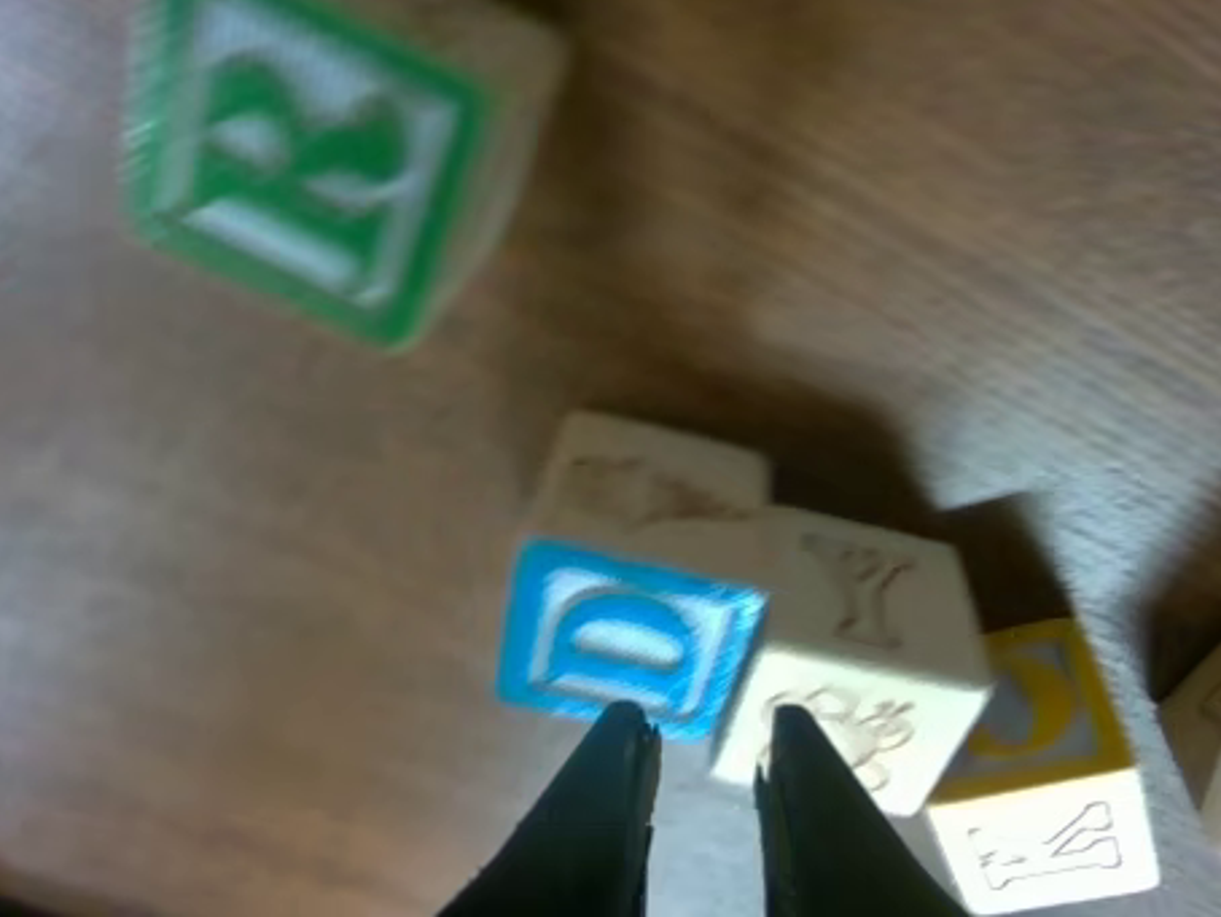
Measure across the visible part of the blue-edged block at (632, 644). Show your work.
Real size ≈ 3.0 cm
Edges: (510, 616), (740, 669)
Size in pixels = √((740 − 510)² + (669 − 616)²) = 236 px
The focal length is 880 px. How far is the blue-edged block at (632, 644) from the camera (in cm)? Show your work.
Distance from the camera = focal length × real size ÷ size in pixels = 880 × 3.0 ÷ 236 = 11.2 cm
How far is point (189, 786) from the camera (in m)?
0.18
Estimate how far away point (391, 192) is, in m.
0.08
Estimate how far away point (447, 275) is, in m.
0.09
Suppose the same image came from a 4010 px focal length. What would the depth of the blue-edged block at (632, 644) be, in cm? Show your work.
Distance from the camera = focal length × real size ÷ size in pixels = 4010 × 3.0 ÷ 236 = 51.0 cm
